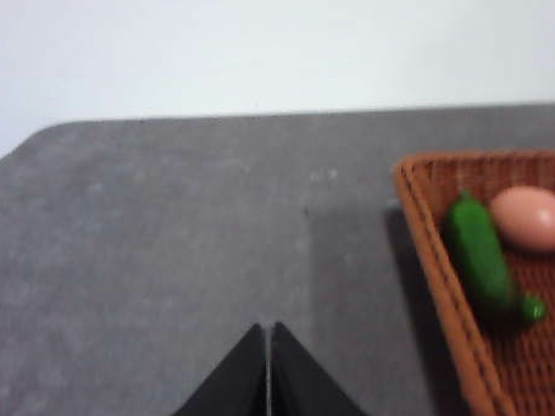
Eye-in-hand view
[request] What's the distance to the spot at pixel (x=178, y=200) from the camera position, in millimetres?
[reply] 523
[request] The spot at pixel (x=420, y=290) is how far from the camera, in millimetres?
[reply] 384
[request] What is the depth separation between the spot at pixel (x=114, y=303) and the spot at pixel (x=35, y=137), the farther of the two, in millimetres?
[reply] 330
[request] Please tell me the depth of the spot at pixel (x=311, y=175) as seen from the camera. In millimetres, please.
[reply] 564
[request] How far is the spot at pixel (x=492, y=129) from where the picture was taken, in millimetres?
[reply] 658
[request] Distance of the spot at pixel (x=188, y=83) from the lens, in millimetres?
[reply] 722
